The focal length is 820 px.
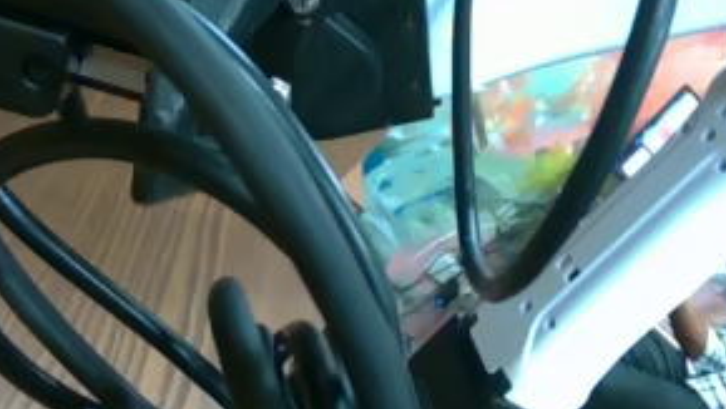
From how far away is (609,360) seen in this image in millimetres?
405

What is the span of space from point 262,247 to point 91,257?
21.3 centimetres

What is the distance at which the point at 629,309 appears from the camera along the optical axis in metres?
0.39

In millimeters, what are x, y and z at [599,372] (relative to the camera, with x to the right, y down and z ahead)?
(121, 86, 407)

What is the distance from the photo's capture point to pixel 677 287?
1.267 ft

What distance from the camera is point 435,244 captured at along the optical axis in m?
2.76

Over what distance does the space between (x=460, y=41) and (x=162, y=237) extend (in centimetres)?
38.5

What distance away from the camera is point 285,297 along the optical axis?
68.3 centimetres

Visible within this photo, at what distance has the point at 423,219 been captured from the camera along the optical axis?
8.941 feet

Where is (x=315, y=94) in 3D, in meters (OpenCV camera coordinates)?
(-0.015, -0.035, 0.264)

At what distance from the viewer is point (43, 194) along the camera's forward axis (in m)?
0.54

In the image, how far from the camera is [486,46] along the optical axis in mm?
288

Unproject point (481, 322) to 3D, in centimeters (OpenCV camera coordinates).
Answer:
(6.2, 6.2, 42.1)

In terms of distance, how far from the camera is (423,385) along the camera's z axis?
43.8 cm

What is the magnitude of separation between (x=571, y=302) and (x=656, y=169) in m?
0.07
